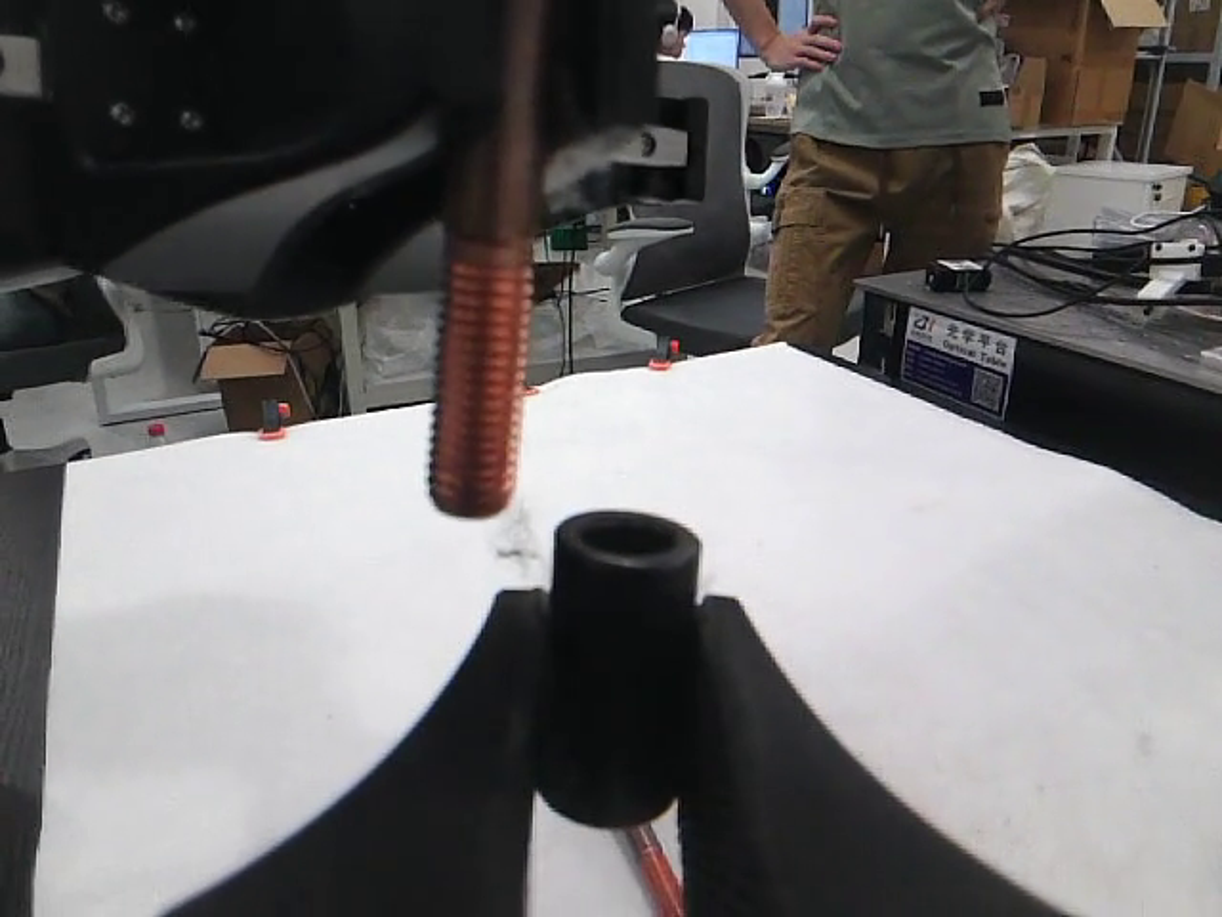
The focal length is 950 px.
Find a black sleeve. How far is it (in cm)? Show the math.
Pixel: (623, 658)
Edges: (609, 828), (634, 512)
Apparent size = sqrt((634 - 609)^2 + (828 - 512)^2) = 317 px
Actual size ≈ 3.8 cm
Depth = focal length * actual size / apparent size = 950 * 3.8 / 317 = 11.4 cm
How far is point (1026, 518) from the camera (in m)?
0.593
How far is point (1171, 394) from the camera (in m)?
0.668
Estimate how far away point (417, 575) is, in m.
0.526
